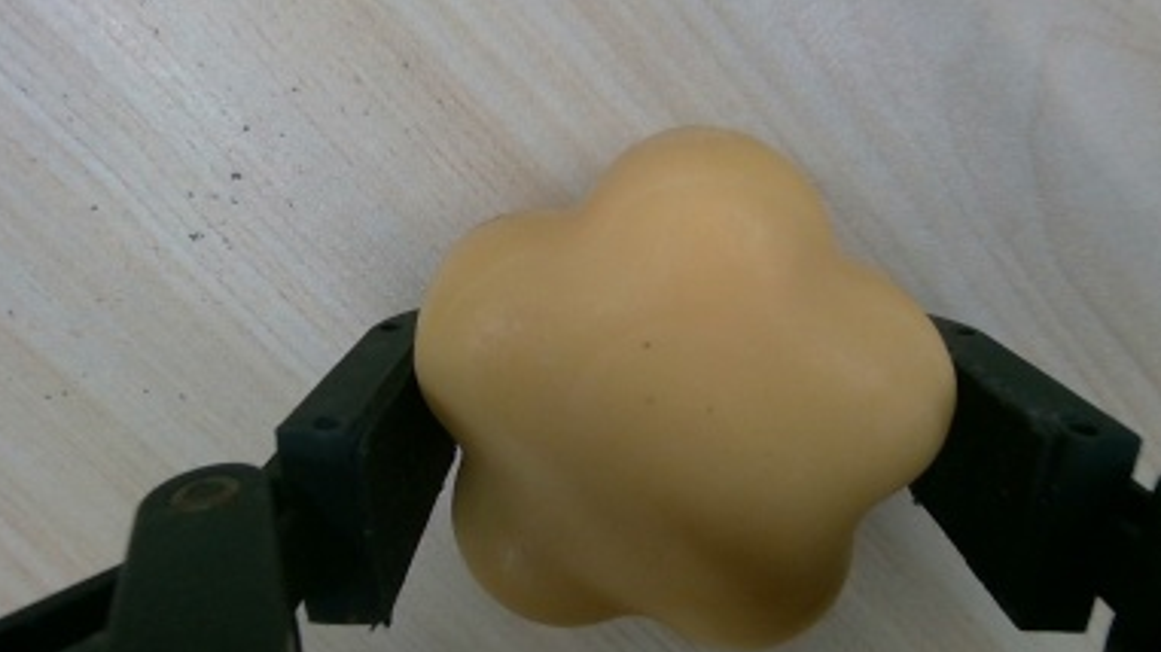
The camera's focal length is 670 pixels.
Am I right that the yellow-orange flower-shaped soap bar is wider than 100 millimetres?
No.
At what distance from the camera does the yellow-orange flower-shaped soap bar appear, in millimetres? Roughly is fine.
Roughly 67 millimetres from the viewpoint.
